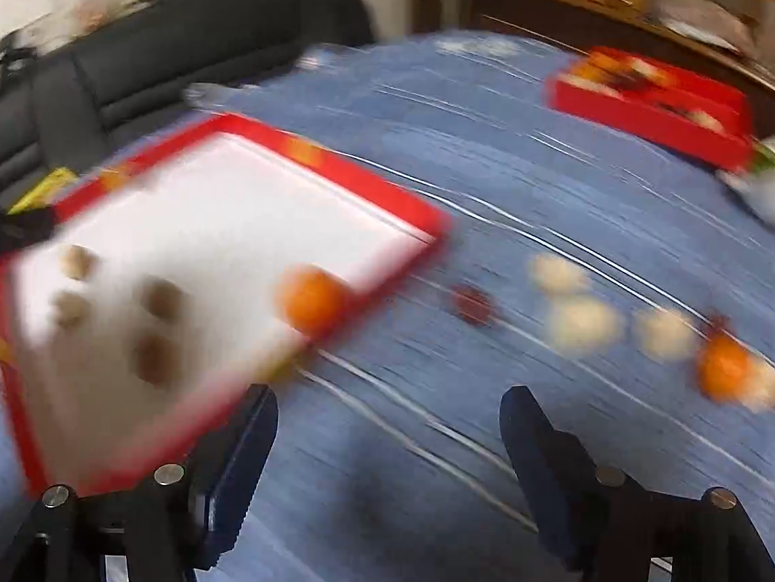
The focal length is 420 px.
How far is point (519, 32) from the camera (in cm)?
85.7
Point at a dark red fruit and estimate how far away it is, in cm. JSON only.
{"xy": [472, 303], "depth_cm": 20.7}
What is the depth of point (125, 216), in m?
0.288
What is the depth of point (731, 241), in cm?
25.7
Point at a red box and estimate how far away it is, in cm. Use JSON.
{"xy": [657, 112], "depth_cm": 32.6}
